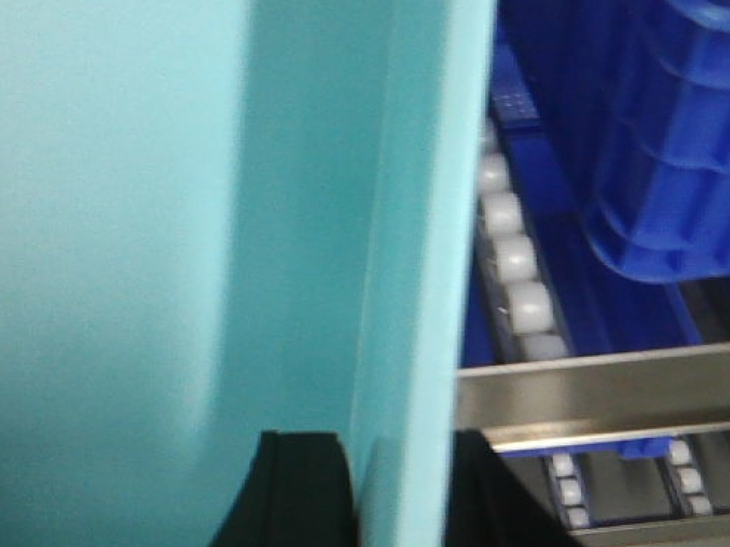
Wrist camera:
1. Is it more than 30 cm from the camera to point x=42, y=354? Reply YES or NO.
NO
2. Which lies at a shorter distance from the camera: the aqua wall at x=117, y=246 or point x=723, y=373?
aqua wall at x=117, y=246
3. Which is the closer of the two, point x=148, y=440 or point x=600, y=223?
point x=148, y=440
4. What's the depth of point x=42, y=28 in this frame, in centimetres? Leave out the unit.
18.8
